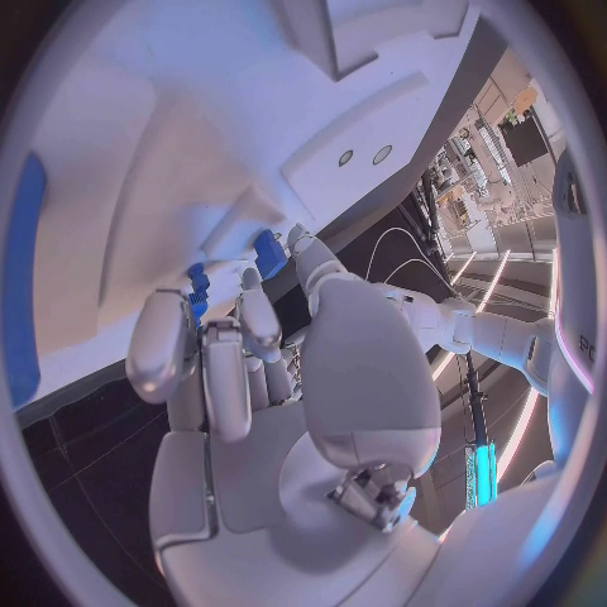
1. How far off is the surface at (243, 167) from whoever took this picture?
Approximately 0.071m.
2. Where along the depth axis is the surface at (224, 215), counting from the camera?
Approximately 0.093m.
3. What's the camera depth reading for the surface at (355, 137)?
Approximately 0.084m.
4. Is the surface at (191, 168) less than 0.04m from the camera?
No.
